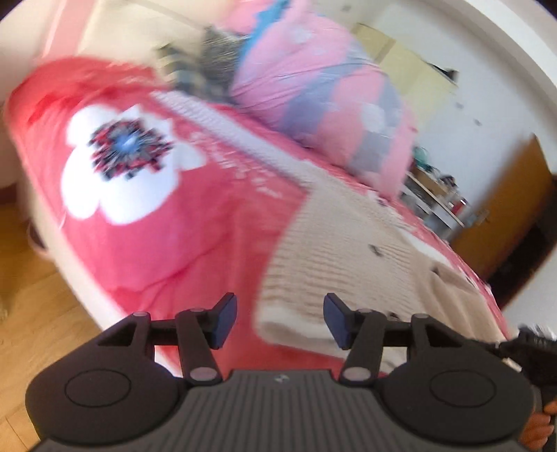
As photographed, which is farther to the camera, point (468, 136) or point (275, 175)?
point (468, 136)

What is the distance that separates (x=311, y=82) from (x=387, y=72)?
1741 mm

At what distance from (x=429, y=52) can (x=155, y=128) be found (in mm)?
3014

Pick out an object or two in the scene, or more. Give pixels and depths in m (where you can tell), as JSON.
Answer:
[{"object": "cream cardigan", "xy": [348, 250]}, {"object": "open red bedspread", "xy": [181, 243], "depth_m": 0.237}]

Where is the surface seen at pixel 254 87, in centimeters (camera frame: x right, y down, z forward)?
(-8.1, -47.7, 71.9)

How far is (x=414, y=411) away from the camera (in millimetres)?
45

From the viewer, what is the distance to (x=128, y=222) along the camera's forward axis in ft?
0.783

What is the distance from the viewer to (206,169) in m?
0.345

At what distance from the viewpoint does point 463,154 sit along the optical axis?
2.175 meters

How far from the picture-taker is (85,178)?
0.246 meters

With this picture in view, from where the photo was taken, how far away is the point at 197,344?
75 millimetres

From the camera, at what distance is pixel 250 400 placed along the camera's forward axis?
0.052 meters

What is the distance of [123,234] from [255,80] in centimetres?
67.6

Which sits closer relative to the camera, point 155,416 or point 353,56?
point 155,416

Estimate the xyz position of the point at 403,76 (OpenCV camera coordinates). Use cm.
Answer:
(111.8, -147.4, 182.7)

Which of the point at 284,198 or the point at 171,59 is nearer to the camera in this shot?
the point at 284,198

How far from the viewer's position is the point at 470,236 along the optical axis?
6.833 feet

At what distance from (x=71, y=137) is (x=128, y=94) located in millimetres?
186
